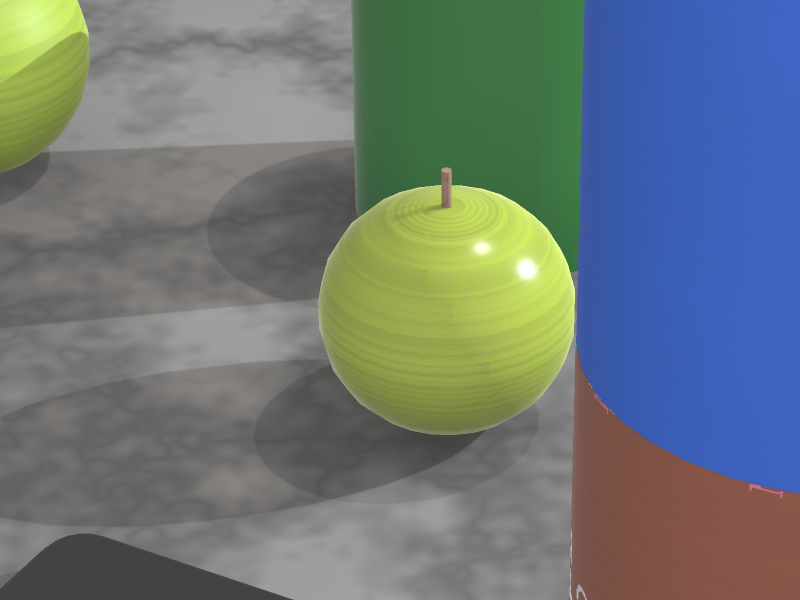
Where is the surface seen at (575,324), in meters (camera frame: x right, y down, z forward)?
(0.047, 0.007, 0.764)

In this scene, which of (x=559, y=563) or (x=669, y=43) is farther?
(x=559, y=563)

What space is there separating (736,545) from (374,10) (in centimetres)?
35.2

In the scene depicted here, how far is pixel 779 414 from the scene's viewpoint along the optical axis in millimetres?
420

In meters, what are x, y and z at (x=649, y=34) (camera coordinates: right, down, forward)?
(0.036, -0.038, 0.406)

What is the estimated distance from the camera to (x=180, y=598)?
0.647m

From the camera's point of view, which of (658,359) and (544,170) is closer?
(658,359)

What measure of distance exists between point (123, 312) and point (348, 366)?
0.320ft

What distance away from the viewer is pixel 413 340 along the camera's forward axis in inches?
26.92

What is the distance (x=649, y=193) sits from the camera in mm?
418

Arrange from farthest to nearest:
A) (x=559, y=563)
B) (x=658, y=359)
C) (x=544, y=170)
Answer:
(x=544, y=170) → (x=559, y=563) → (x=658, y=359)

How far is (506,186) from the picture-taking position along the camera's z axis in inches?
30.26

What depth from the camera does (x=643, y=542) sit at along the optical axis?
17.68 inches

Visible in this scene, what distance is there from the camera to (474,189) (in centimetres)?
70.9

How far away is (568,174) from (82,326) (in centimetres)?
13.8

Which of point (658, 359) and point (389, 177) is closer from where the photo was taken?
point (658, 359)

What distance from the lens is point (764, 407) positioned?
1.381 feet

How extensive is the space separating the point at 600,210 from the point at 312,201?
0.394 metres

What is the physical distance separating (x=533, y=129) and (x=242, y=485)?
5.21 inches

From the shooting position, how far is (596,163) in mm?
432

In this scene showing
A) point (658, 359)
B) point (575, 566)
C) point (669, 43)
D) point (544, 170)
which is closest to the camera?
point (669, 43)

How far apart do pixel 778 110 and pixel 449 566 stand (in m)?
0.293

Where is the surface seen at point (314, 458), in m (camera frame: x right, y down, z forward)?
(-0.022, 0.040, 0.711)
